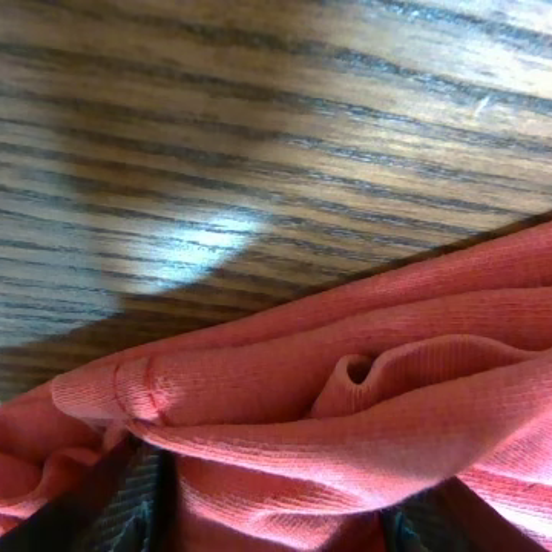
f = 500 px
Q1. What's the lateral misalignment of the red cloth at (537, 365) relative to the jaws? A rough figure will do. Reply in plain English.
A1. The off-center distance of the red cloth at (537, 365) from the gripper centerline is 3 cm right.

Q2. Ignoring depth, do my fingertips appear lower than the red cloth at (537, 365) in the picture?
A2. Yes.

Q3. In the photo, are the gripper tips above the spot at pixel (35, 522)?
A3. Yes.

